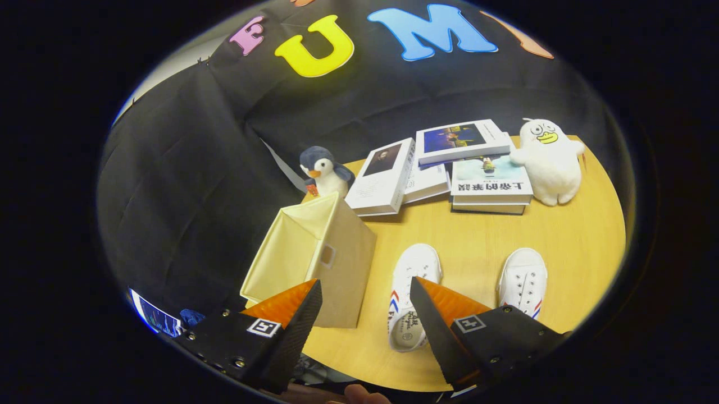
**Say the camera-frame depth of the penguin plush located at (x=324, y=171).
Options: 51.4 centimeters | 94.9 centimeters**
51.4 centimeters

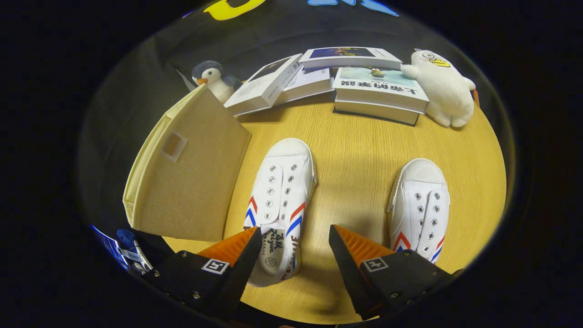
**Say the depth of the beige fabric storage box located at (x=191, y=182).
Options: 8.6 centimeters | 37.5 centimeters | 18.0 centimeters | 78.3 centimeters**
18.0 centimeters

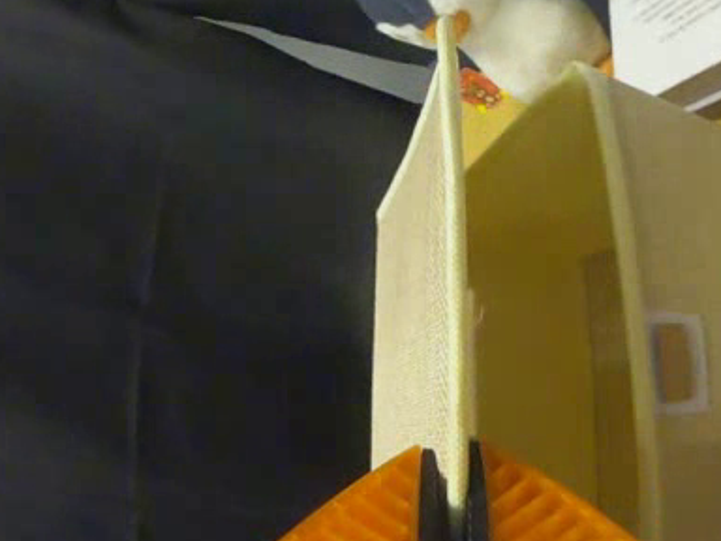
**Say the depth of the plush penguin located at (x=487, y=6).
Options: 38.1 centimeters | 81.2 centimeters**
38.1 centimeters

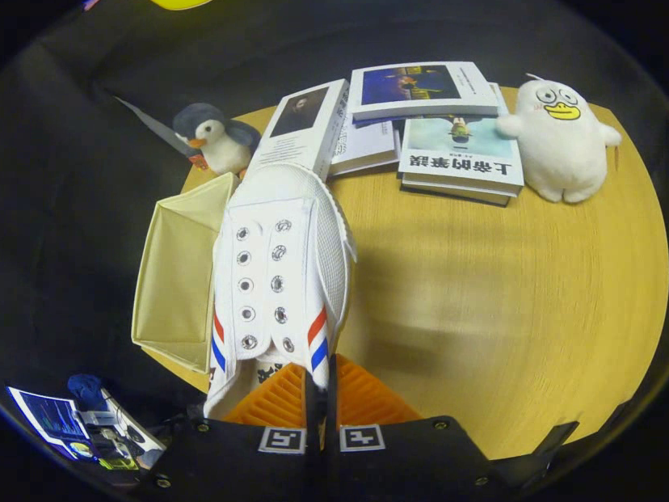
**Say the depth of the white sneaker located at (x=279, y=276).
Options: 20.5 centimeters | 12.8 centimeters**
12.8 centimeters

